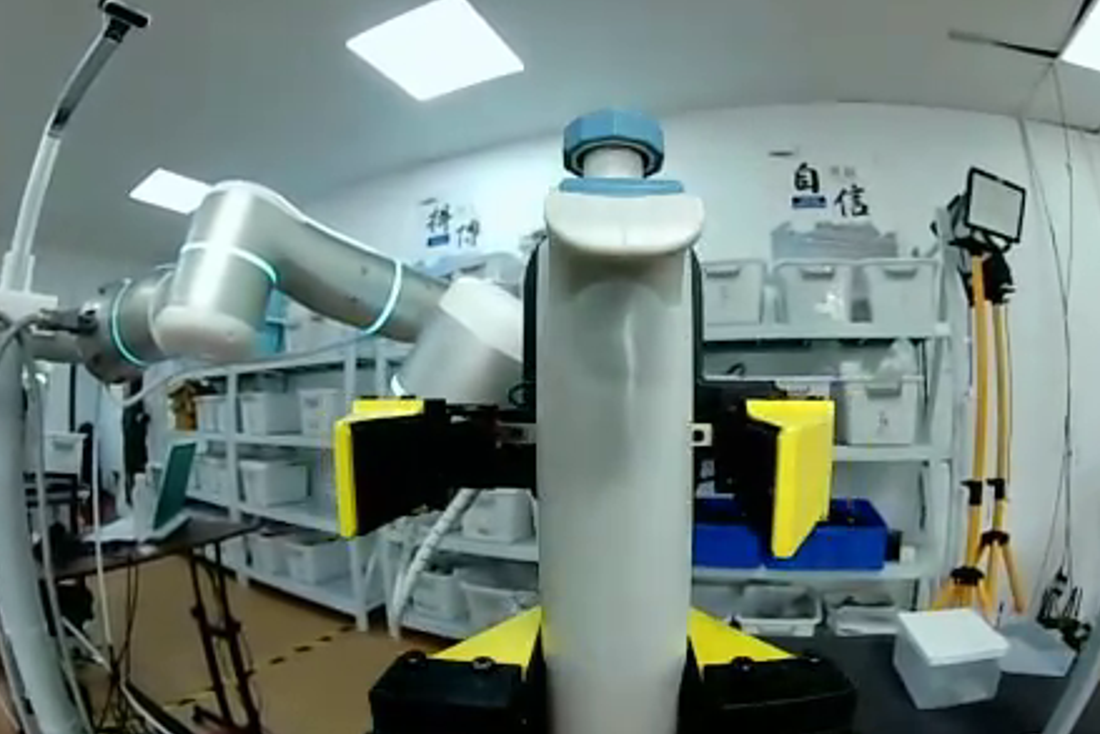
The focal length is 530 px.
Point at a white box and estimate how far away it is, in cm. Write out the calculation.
Pixel: (732, 284)
Opposite edges: (732, 261), (732, 324)
Span in pixels = 324 - 261 = 63 px
Physical span ≈ 22.3 cm
Distance = focal length * physical span / span in pixels = 530 * 22.3 / 63 = 187.6 cm
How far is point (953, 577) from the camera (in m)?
1.451
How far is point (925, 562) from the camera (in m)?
1.624
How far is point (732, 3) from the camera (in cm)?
154.2
